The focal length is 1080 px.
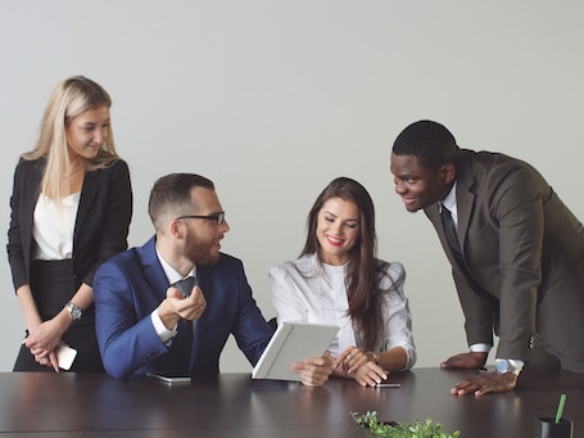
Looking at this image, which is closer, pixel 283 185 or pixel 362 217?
pixel 362 217

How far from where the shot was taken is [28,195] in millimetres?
3832

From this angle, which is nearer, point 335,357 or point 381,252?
point 335,357

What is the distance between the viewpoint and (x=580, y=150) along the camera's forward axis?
6108mm

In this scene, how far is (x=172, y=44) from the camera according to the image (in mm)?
5189

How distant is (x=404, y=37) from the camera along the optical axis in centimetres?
571

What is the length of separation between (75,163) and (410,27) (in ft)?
8.09

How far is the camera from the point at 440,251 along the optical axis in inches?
231

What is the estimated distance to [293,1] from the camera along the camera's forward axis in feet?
17.9

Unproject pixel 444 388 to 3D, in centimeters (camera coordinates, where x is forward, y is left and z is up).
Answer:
(322, -46, -51)

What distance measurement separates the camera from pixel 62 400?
2778 mm

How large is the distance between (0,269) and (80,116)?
1.53 meters

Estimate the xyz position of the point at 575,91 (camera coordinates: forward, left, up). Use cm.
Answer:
(607, -160, 72)

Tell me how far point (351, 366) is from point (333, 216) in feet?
2.34

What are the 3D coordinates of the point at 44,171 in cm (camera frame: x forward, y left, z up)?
(384, 88, 17)

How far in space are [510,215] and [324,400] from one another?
894 millimetres

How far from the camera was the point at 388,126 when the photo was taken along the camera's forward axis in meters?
5.66

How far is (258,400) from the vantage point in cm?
292

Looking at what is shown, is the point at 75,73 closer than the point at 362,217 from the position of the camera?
No

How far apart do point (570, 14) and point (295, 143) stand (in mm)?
1831

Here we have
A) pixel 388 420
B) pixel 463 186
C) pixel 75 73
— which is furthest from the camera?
pixel 75 73

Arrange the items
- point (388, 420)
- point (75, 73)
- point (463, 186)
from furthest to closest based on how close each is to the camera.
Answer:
point (75, 73), point (463, 186), point (388, 420)

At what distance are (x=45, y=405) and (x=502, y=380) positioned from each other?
1.32 metres
